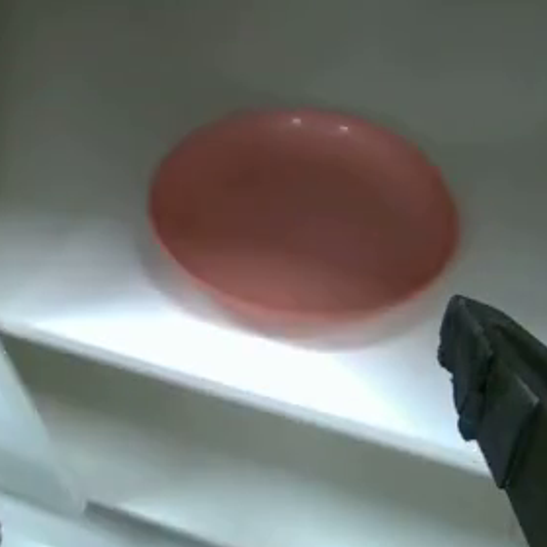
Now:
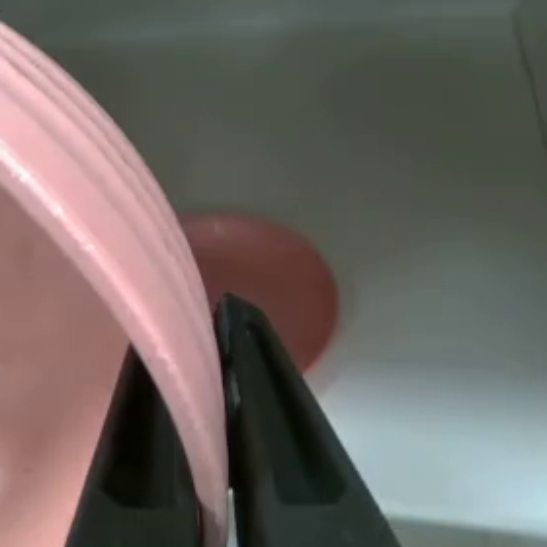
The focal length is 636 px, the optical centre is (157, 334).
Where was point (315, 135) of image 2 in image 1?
[447, 37]
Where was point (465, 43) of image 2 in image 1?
out of view
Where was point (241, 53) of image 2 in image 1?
out of view
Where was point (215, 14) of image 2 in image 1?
out of view
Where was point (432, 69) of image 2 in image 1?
out of view
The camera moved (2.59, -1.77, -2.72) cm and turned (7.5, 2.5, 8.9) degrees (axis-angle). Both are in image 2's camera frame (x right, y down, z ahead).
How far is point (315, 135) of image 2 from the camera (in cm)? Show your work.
Same point in image 1: (447, 37)
Lens distortion: too large to triangulate
Depth by eye ≈ 46.7 cm
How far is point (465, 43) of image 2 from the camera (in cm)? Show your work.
Same point in image 1: out of view, so can't triangulate
Depth by eye ≈ 49.7 cm
